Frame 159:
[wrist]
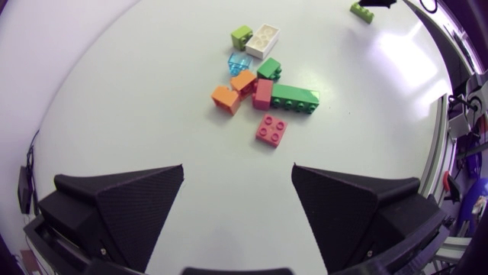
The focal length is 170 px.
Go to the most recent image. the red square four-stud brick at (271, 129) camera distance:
21.0 cm
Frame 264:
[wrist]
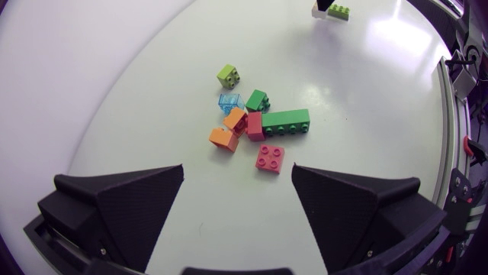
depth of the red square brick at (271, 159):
21.4 cm
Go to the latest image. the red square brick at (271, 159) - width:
3.2 cm
